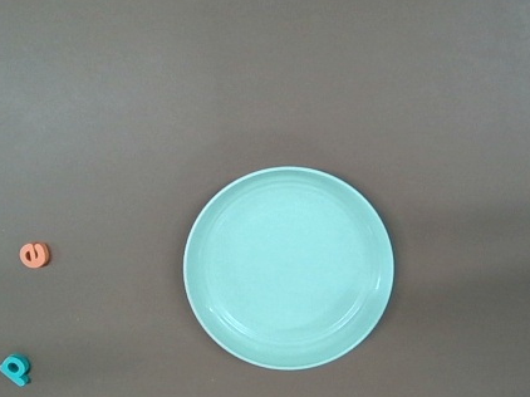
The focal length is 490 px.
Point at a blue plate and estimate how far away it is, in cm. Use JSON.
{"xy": [290, 265], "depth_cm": 48.1}
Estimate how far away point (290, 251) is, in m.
0.478
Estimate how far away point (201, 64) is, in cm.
44.6
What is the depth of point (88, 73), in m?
0.449
